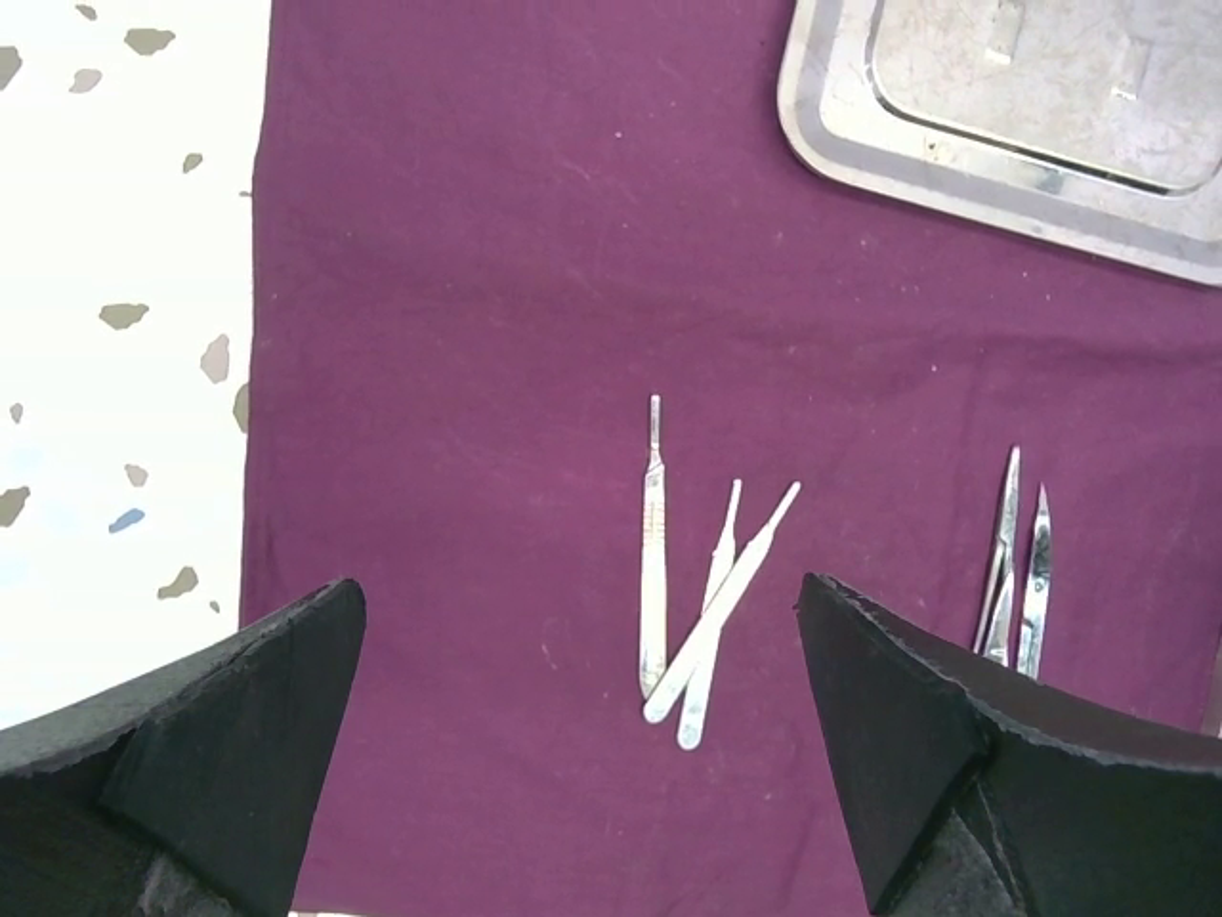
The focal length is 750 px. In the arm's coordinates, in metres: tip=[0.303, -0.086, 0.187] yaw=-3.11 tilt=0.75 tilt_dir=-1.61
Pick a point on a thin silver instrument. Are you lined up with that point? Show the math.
Thin silver instrument: at (697, 644)
Where the gripper would land, going straight down: (570, 483)
Offset right in the picture ≈ 0.056 m
Offset up in the picture ≈ -0.073 m
Picture right, in the arm's axes = (cos(yaw), sin(yaw)) = (cos(-3.11), sin(-3.11)) = (-1.000, -0.032)
Picture up, in the arm's axes = (-sin(yaw), cos(yaw)) = (0.032, -1.000)
Move = offset right × picture right + offset up × picture up = 0.056 × (-1.000, -0.032) + (-0.073) × (0.032, -1.000) = (-0.058, 0.071) m
Goal = tip + move = (0.303, -0.086) + (-0.058, 0.071) = (0.245, -0.015) m
Length of the move = √((-0.058)² + 0.071²) = 0.092 m
Lined up (within 0.02 m)? 0.092 ≥ 0.02, so no
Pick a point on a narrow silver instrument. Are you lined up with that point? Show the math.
Narrow silver instrument: at (655, 472)
Where the gripper would land, going straight down: (570, 483)
Offset right in the picture ≈ 0.036 m
Offset up in the picture ≈ 0.005 m
Picture right, in the arm's axes = (cos(yaw), sin(yaw)) = (cos(-3.11), sin(-3.11)) = (-1.000, -0.032)
Picture up, in the arm's axes = (-sin(yaw), cos(yaw)) = (0.032, -1.000)
Move = offset right × picture right + offset up × picture up = 0.036 × (-1.000, -0.032) + 0.005 × (0.032, -1.000) = (-0.036, -0.006) m
Goal = tip + move = (0.303, -0.086) + (-0.036, -0.006) = (0.267, -0.092) m
Length of the move = √((-0.036)² + (-0.006)²) = 0.036 m
Lined up (within 0.02 m)? 0.036 ≥ 0.02, so no
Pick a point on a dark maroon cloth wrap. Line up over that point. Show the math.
Dark maroon cloth wrap: at (541, 214)
Where the gripper would land, going straight down: (570, 483)
Offset right in the picture ≈ -0.012 m
Offset up in the picture ≈ 0.112 m
Picture right, in the arm's axes = (cos(yaw), sin(yaw)) = (cos(-3.11), sin(-3.11)) = (-1.000, -0.032)
Picture up, in the arm's axes = (-sin(yaw), cos(yaw)) = (0.032, -1.000)
Move = offset right × picture right + offset up × picture up = -0.012 × (-1.000, -0.032) + 0.112 × (0.032, -1.000) = (0.016, -0.112) m
Goal = tip + move = (0.303, -0.086) + (0.016, -0.112) = (0.319, -0.198) m
Length of the move = √(0.016² + (-0.112)²) = 0.113 m
Lined up before moving (within 0.02 m)? 0.113 ≥ 0.02, so no
